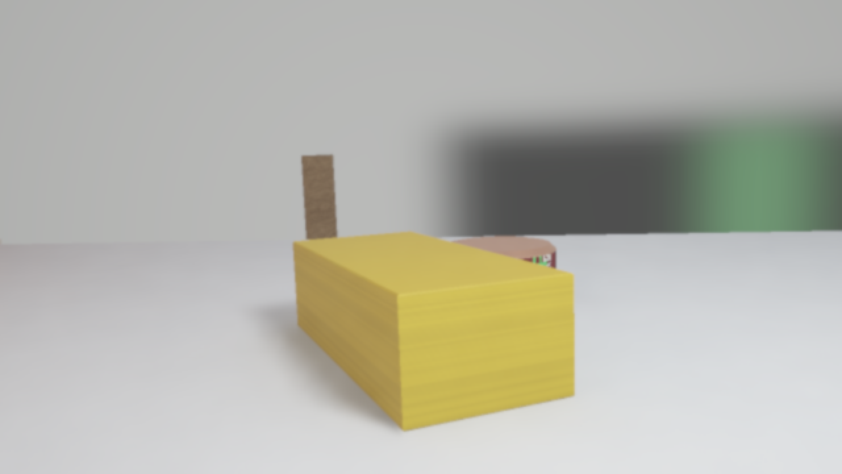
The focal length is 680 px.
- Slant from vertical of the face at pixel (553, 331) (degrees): 0
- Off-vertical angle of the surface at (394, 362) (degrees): 0
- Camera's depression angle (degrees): 7
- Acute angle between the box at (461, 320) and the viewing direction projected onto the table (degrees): 23
